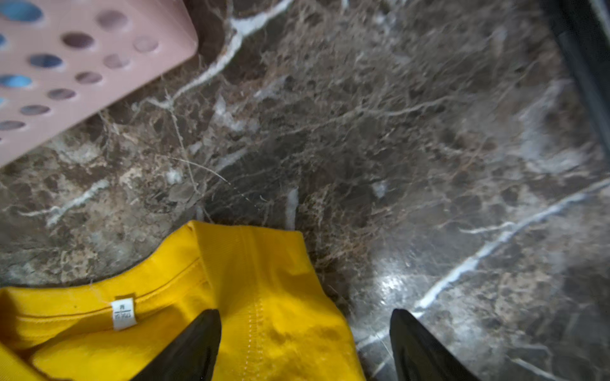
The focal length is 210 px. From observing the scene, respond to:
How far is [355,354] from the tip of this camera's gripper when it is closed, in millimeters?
33

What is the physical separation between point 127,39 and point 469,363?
21.0 cm

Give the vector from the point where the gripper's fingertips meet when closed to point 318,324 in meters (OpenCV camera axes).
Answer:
(0.007, 0.006, 0.006)

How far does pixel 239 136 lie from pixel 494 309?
0.159 metres

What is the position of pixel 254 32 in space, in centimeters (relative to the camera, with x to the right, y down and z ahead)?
(-2.4, -7.6, 10.6)

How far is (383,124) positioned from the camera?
0.107 m

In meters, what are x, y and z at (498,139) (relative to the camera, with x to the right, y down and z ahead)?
(0.096, -0.026, 0.104)

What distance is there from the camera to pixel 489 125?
104mm

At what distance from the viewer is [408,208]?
110 mm

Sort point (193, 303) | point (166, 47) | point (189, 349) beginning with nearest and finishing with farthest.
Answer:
point (189, 349) → point (166, 47) → point (193, 303)

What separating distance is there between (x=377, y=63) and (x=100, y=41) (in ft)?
0.364

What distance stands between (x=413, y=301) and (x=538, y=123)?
101 millimetres

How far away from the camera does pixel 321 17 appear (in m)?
0.104

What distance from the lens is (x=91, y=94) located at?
9.5 centimetres

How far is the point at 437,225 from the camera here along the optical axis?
0.110 m

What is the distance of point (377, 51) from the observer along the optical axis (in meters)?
0.104

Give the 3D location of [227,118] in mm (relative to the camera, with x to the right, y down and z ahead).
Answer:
(-39, -37, 111)

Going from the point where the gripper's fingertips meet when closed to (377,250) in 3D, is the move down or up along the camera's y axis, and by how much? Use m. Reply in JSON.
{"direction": "up", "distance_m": 0.024}

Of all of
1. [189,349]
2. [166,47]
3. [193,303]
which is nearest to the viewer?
[189,349]

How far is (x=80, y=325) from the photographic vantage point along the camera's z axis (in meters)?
0.125

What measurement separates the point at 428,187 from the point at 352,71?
0.066 m

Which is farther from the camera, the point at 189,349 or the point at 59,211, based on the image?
the point at 59,211

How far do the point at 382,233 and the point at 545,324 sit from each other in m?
0.095

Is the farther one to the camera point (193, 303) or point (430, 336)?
point (193, 303)

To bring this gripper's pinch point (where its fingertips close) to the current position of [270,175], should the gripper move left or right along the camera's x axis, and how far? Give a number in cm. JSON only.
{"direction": "left", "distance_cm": 1.7}

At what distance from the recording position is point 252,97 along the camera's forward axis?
0.109 metres

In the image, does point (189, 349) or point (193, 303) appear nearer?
point (189, 349)
